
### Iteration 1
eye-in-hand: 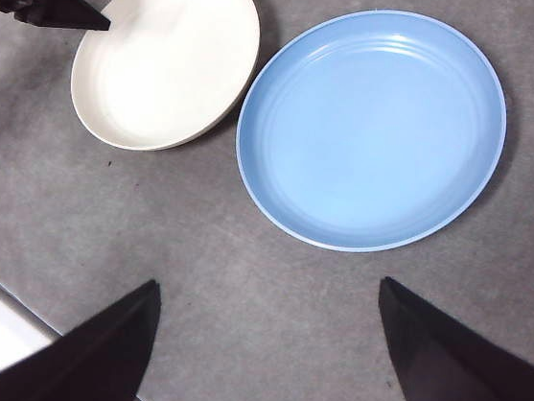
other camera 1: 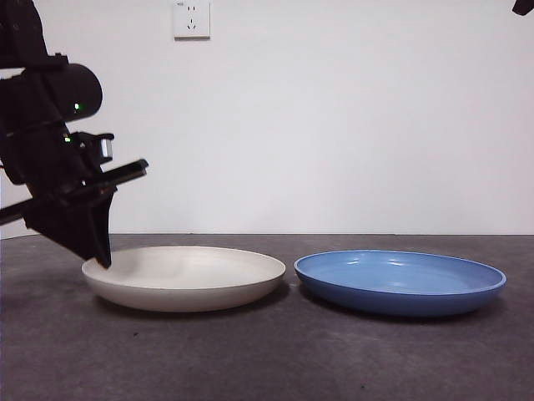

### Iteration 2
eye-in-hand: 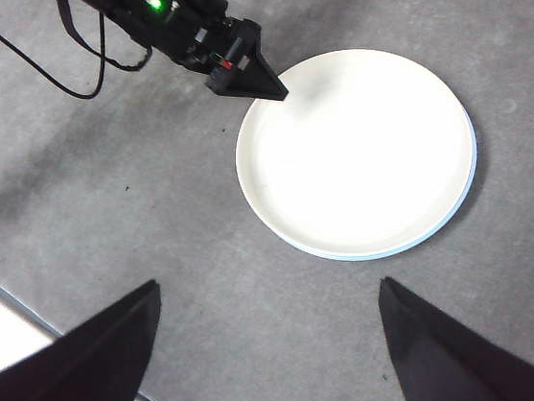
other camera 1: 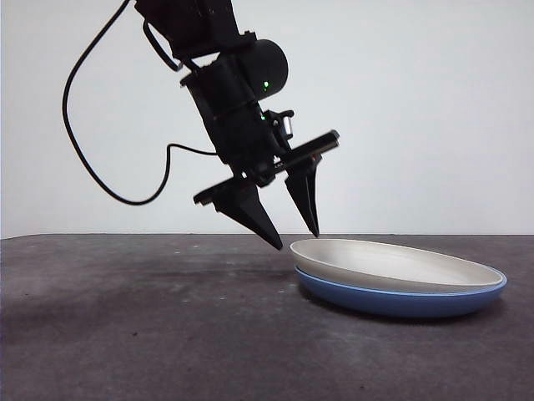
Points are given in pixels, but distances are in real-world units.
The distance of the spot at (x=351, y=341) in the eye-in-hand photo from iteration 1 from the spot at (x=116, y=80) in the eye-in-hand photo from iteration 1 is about 33.7 centimeters.
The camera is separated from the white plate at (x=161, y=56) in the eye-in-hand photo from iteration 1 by 43.7 centimeters.
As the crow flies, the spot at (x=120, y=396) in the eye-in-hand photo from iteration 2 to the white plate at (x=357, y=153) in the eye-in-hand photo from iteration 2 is 33.5 centimeters.
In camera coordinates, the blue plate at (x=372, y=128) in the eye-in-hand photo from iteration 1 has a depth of 34.2 centimeters.
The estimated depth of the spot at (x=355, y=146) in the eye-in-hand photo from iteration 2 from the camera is 40.4 centimeters.
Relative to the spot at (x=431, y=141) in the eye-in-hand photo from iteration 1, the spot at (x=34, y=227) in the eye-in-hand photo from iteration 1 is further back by 10.8 centimeters.
